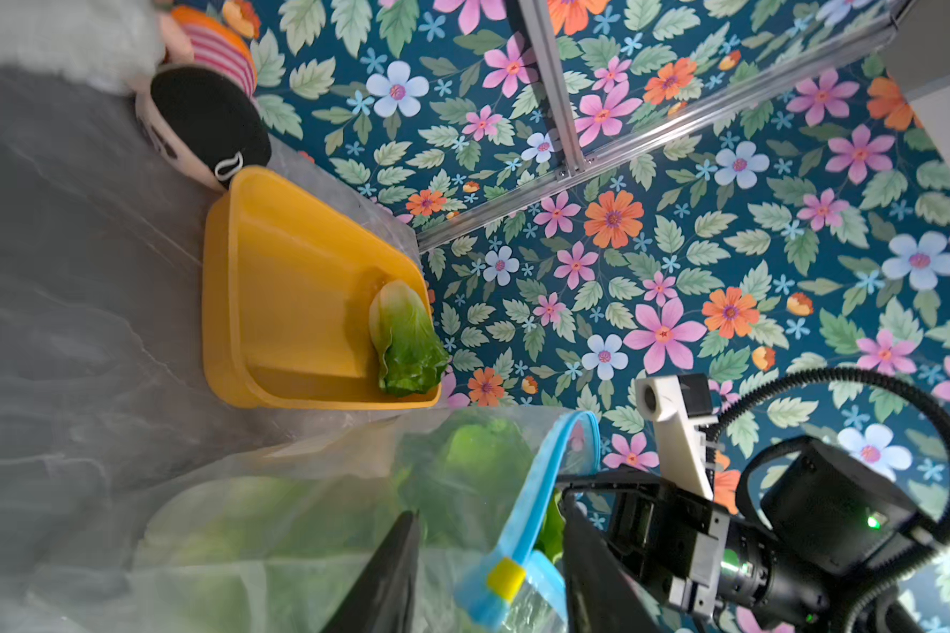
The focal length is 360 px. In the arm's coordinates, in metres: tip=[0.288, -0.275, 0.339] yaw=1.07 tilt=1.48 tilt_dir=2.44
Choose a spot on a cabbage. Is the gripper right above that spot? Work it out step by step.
Cabbage: at (412, 353)
Spot straight below the gripper: left of the picture
Gap right in the picture ≈ 0.195 m
Gap up in the picture ≈ 0.337 m
Picture right, in the arm's axes = (cos(yaw), sin(yaw)) = (cos(1.07), sin(1.07)) = (0.480, 0.877)
Picture up, in the arm's axes = (-sin(yaw), cos(yaw)) = (-0.877, 0.480)
Move = gap right × picture right + gap up × picture up = 0.195 × (0.480, 0.877) + 0.337 × (-0.877, 0.480) = (-0.202, 0.333) m
Target = tip + move = (0.288, -0.275) + (-0.202, 0.333) = (0.086, 0.058) m
Distance to move = √((-0.202)² + 0.333²) = 0.389 m
Lined up (within 0.02 m)? 0.389 ≥ 0.02, so no
